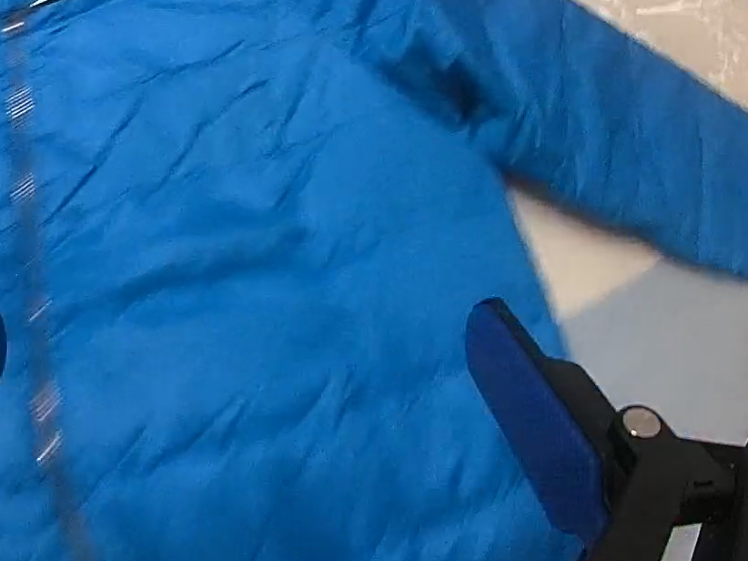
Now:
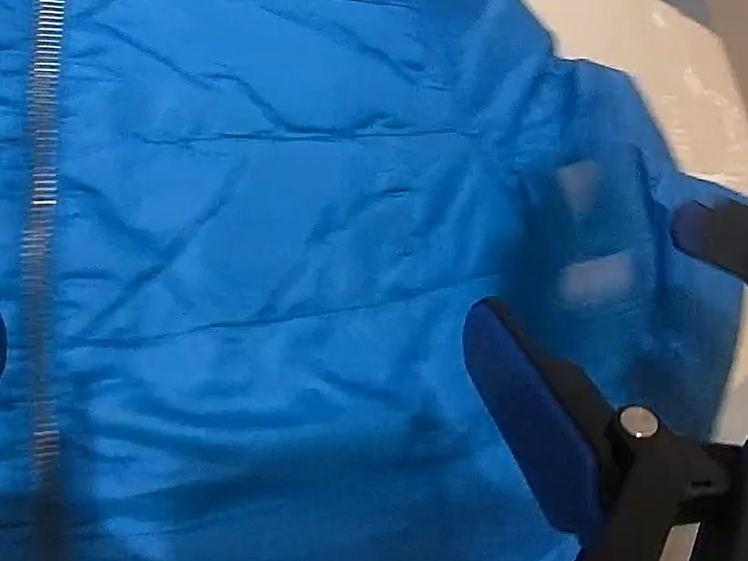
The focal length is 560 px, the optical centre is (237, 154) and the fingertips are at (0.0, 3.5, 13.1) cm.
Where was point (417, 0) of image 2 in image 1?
out of view
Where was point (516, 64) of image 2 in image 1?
out of view
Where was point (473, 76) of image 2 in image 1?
out of view
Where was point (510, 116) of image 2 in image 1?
[356, 9]
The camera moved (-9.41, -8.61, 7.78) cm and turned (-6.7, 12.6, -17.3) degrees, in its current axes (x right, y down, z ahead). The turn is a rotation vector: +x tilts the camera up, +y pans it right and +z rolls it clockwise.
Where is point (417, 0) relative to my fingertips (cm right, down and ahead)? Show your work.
In image 1: out of view, so can't triangulate
Depth by eye ≈ 23.4 cm
Right of the camera ≈ 8.0 cm
Down from the camera ≈ -6.9 cm
Offset = (right, down, depth) − fingertips = (8.0, -6.9, 23.4) − (0.0, 3.5, 13.1) = (8.0, -10.4, 10.3) cm
Between the fingers? no
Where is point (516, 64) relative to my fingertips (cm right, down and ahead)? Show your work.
In image 1: out of view, so can't triangulate
Depth by eye ≈ 24.1 cm
Right of the camera ≈ 13.3 cm
Down from the camera ≈ -4.3 cm
Offset = (right, down, depth) − fingertips = (13.3, -4.3, 24.1) − (0.0, 3.5, 13.1) = (13.3, -7.8, 11.0) cm
Between the fingers? no
